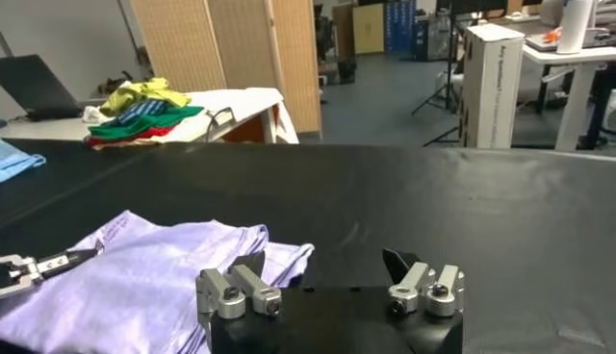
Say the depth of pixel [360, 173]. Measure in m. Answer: About 0.517 m.
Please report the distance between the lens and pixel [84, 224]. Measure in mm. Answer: Its depth is about 500 mm.
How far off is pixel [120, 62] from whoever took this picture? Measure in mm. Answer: About 4692 mm.
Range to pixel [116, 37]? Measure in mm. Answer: It's roughly 4656 mm from the lens.
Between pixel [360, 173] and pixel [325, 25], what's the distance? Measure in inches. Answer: I'd say 232.5 in.
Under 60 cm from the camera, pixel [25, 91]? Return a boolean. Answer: False
